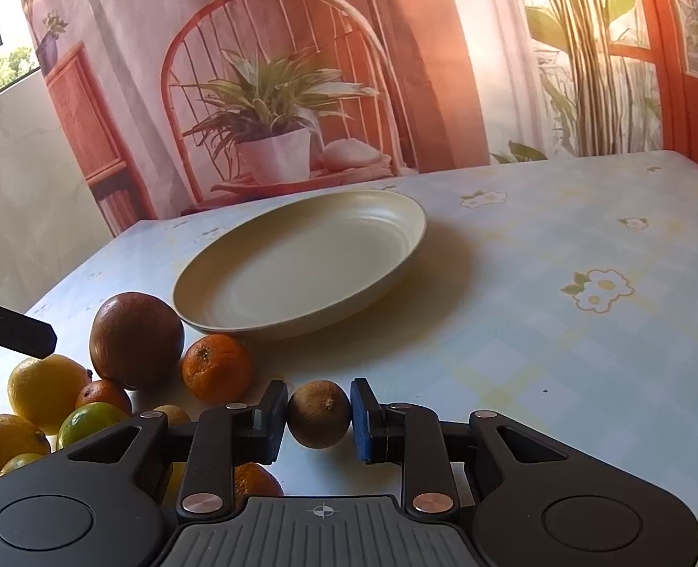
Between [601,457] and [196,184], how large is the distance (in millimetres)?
739

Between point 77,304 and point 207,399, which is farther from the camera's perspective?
point 77,304

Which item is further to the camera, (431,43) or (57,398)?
(431,43)

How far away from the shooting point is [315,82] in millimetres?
517

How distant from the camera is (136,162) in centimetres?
68.2

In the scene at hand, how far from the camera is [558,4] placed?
0.361 m

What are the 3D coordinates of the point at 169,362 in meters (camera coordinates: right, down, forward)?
(-0.108, 0.047, 0.215)

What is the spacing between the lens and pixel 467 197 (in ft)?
1.140

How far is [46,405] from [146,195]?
0.643 meters

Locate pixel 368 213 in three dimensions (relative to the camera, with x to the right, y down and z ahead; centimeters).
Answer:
(1.7, -6.0, 33.4)

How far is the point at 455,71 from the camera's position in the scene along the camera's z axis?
1.535 ft

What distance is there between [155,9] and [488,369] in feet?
2.327

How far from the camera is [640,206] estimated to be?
0.255 metres

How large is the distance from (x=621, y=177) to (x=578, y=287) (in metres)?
0.206

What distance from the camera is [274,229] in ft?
1.186

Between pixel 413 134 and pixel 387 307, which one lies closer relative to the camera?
pixel 387 307

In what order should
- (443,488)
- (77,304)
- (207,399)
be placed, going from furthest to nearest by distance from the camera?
(77,304) → (207,399) → (443,488)

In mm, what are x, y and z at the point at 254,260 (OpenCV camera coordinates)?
(-82, -20, 334)

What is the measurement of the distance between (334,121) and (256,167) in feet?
0.542

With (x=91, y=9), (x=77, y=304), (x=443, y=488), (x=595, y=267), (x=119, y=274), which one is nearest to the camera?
(x=443, y=488)

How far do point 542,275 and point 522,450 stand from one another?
0.557ft

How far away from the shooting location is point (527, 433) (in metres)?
0.079

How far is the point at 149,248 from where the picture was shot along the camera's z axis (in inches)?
19.13
